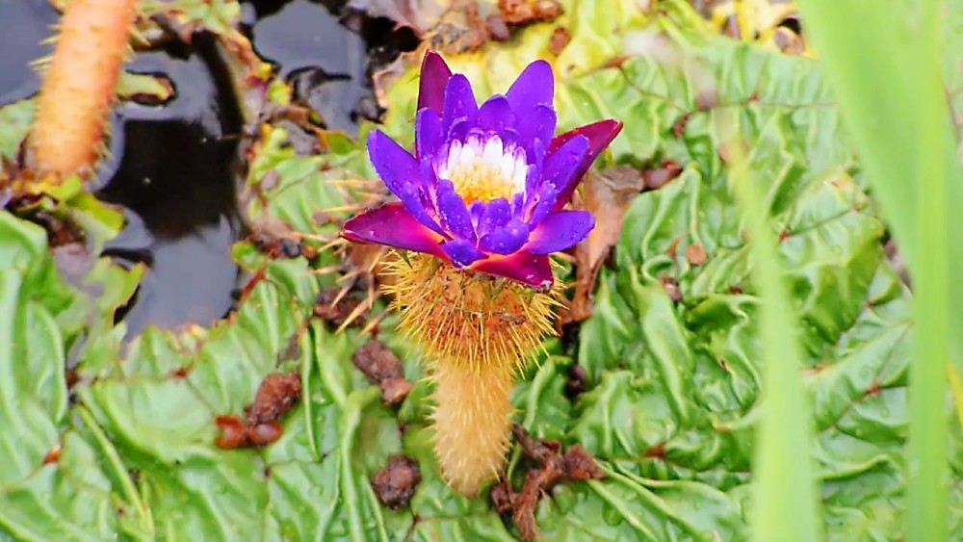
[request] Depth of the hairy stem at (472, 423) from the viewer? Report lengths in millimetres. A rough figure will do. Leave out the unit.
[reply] 227
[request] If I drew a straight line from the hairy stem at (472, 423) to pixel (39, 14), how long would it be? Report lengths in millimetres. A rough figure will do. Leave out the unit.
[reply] 151
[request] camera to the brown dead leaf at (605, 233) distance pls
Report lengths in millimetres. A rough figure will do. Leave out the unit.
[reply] 267
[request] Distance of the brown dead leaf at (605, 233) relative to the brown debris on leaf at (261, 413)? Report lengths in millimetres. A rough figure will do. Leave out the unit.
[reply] 81
